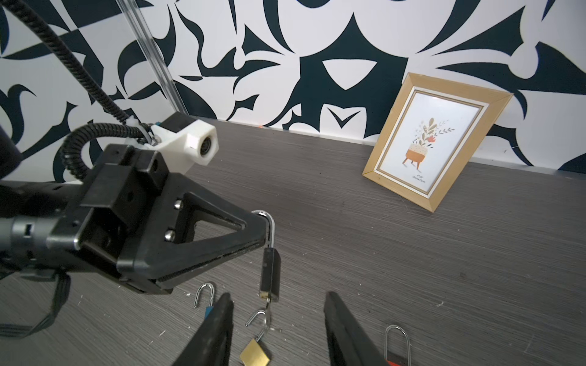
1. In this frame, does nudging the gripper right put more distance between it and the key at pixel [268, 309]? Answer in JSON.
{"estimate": true}
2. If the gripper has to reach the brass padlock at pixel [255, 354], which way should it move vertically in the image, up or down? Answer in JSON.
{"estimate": "down"}
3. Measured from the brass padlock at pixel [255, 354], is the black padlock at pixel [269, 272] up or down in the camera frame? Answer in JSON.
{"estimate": "up"}
